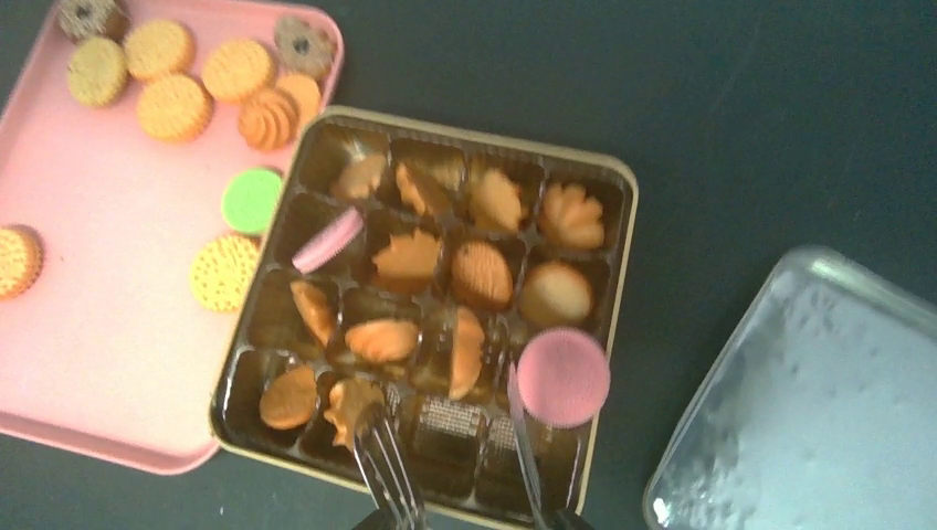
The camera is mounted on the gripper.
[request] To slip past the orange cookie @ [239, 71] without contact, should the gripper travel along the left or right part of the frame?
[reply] Right.
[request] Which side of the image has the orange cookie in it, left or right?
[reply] Left.
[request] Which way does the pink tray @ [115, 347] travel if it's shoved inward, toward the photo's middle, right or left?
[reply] Right.
